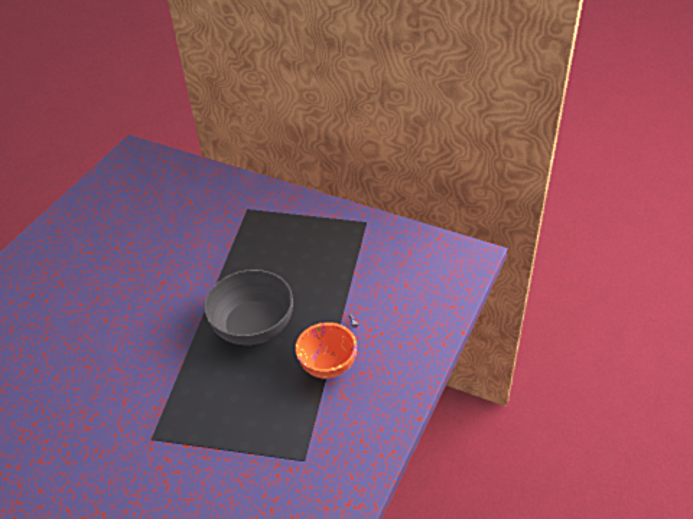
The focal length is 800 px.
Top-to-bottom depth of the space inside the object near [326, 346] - 4 centimetres
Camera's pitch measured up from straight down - 44 deg
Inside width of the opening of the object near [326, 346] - 8 centimetres
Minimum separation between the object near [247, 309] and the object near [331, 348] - 4 centimetres
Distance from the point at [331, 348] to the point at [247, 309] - 15 centimetres
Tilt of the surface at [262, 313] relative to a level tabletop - 0 deg
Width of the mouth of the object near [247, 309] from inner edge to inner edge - 12 centimetres
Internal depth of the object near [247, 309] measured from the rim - 4 centimetres
